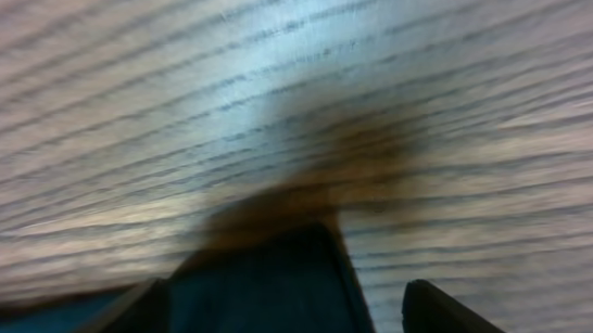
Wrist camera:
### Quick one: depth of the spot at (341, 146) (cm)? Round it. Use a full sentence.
The depth of the spot at (341, 146) is 12 cm.

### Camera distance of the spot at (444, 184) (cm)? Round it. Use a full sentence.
The camera sees the spot at (444, 184) at a depth of 12 cm.

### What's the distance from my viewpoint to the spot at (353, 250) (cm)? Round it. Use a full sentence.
The distance from the camera to the spot at (353, 250) is 12 cm.

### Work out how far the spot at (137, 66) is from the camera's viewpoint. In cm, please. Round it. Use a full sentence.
The distance from the camera to the spot at (137, 66) is 12 cm.

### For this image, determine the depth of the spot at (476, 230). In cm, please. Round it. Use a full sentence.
In this image, the depth of the spot at (476, 230) is roughly 12 cm.

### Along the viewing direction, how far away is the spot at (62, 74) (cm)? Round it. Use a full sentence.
The distance between the camera and the spot at (62, 74) comes out to 12 cm.

